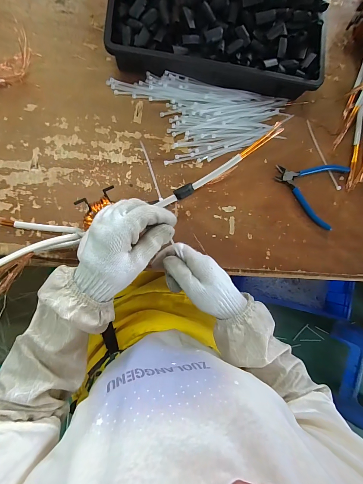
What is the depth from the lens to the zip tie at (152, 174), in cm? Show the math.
Edges: (141, 141), (160, 200)
Actual size across the line of sight: about 10.9 cm
Size in pixels = sqrt((160 - 141)^2 + (200 - 141)^2) = 62 px
Focal length: about 250 px
Depth = focal length * actual size / size in pixels = 250 * 10.9 / 62 = 44.0 cm
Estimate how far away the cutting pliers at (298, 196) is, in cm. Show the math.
Edges: (276, 168), (350, 169)
Actual size across the line of sight: about 13.7 cm
Size in pixels = sqrt((350 - 276)^2 + (169 - 168)^2) = 74 px
Depth = focal length * actual size / size in pixels = 250 * 13.7 / 74 = 46.3 cm
